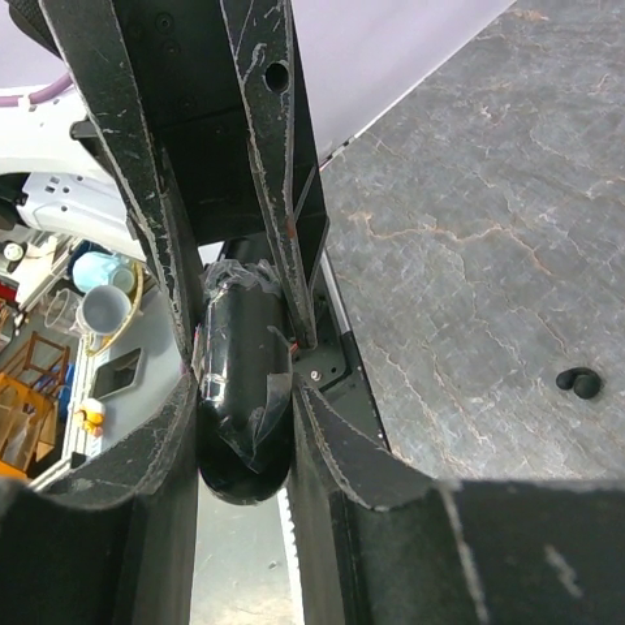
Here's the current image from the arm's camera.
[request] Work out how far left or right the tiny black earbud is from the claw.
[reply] Right: 23.2 centimeters.
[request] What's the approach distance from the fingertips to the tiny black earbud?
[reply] 11.4 centimeters.
